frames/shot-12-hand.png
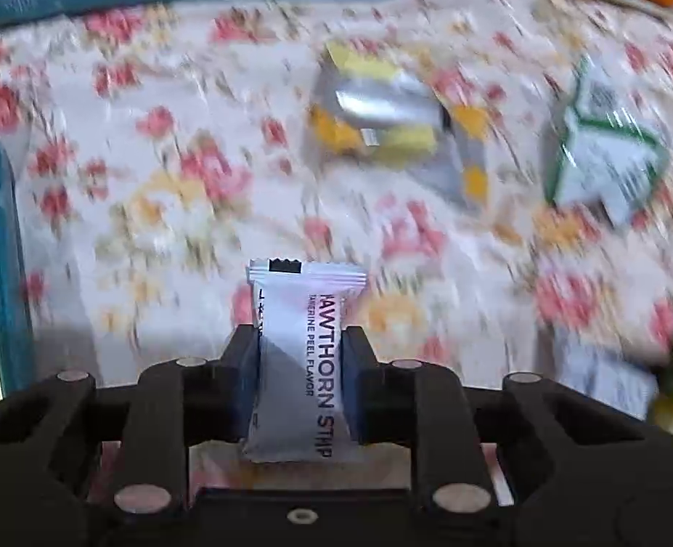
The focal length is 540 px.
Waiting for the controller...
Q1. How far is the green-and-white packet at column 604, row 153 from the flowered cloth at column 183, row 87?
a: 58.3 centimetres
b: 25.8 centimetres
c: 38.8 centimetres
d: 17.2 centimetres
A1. d

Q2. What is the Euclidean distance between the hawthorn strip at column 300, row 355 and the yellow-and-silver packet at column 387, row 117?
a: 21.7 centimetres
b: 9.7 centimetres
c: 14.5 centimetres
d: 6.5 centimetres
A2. b

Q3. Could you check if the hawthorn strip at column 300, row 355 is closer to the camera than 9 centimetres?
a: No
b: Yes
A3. a

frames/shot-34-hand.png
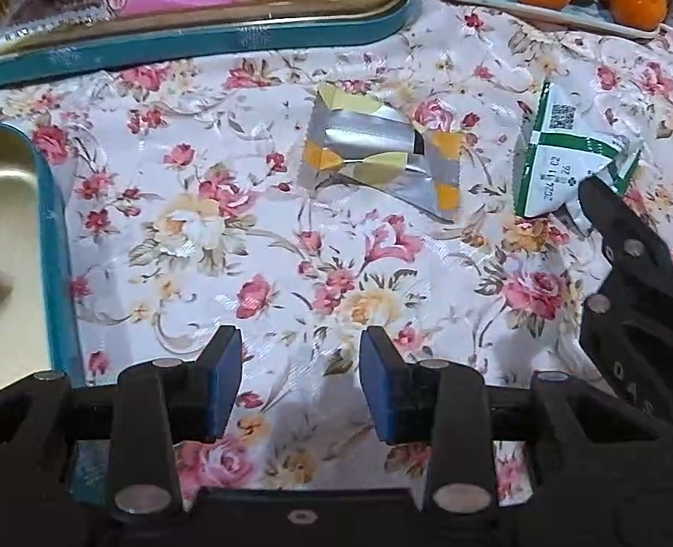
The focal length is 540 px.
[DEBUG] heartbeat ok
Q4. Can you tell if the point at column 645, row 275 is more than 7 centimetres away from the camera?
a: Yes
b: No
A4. a

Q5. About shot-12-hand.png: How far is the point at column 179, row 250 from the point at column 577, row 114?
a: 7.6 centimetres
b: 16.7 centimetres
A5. b

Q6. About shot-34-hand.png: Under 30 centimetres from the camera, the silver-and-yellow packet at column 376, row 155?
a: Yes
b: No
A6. a

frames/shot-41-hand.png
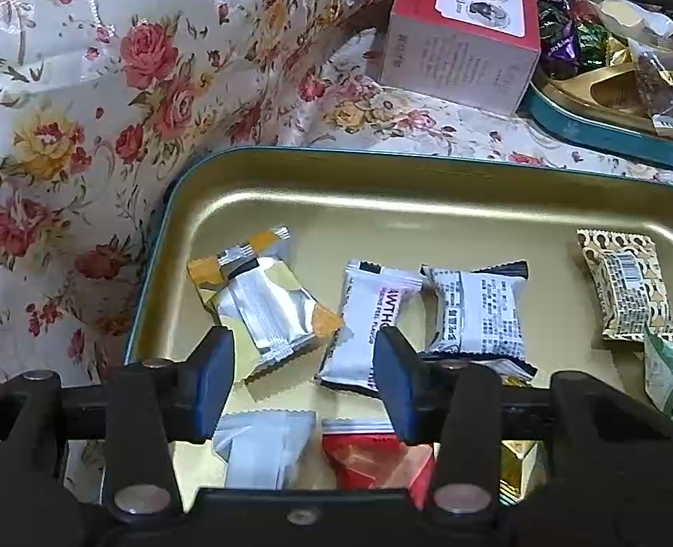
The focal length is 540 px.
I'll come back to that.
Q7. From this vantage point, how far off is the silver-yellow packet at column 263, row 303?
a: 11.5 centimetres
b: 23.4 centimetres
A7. b

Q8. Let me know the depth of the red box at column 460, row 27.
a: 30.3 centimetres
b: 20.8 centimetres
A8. a

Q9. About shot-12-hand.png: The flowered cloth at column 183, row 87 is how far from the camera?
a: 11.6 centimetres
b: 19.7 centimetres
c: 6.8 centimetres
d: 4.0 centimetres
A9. b

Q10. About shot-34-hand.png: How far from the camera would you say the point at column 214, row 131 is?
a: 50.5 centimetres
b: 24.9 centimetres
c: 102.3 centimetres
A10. b

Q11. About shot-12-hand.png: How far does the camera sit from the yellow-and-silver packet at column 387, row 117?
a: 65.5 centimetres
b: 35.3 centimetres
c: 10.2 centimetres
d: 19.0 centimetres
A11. d

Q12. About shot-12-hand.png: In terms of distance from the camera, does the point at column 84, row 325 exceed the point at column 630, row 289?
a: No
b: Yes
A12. a

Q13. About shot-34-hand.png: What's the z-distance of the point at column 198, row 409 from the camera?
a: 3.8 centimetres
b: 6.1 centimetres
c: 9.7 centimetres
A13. c

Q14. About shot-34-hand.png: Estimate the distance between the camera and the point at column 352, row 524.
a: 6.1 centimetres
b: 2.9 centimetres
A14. a

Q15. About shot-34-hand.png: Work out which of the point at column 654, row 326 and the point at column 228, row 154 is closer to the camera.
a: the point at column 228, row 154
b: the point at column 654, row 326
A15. b

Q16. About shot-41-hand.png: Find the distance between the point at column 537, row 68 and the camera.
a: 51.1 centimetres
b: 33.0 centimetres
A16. b

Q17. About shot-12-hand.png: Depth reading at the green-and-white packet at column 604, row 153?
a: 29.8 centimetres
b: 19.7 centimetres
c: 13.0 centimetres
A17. b

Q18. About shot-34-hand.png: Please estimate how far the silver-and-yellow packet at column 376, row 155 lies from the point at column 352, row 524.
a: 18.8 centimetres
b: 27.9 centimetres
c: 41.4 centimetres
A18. a

